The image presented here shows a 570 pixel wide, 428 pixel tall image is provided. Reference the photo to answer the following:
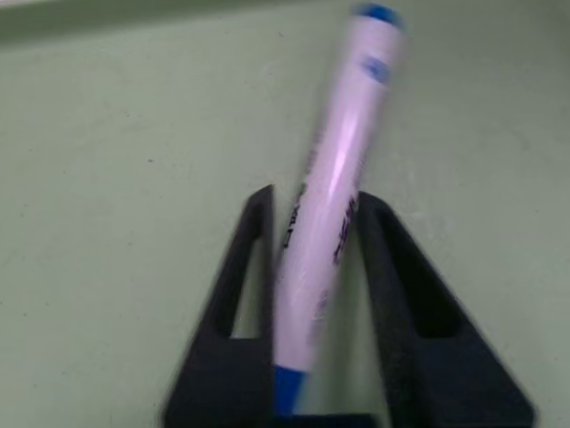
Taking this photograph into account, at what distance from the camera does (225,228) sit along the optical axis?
12.2 cm

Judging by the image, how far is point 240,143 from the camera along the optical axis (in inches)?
5.03

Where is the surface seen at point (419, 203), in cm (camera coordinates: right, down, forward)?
(3.8, -0.3, 12.2)

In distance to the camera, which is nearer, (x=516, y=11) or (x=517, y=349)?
(x=517, y=349)

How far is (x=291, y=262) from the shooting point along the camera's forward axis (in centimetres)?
14.7

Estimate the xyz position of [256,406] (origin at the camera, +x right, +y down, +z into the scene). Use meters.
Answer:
(-0.006, 0.041, 0.093)

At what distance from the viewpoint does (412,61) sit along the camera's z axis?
0.133m

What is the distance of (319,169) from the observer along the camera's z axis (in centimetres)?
15.5

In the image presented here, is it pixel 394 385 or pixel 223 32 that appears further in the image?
pixel 223 32

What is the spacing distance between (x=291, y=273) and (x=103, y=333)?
61mm

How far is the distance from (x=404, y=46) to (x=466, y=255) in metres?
0.066

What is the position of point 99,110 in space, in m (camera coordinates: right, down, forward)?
(-0.056, -0.031, 0.132)

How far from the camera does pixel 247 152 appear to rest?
127mm

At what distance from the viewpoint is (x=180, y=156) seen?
12.7 cm

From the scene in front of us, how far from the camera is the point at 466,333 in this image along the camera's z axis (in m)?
0.110

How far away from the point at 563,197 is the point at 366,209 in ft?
0.193

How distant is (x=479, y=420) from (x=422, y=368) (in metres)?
0.016

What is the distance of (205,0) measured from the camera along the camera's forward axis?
0.140 meters

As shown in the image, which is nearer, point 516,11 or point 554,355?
point 554,355

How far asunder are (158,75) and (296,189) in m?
0.056

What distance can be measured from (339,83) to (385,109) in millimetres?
16
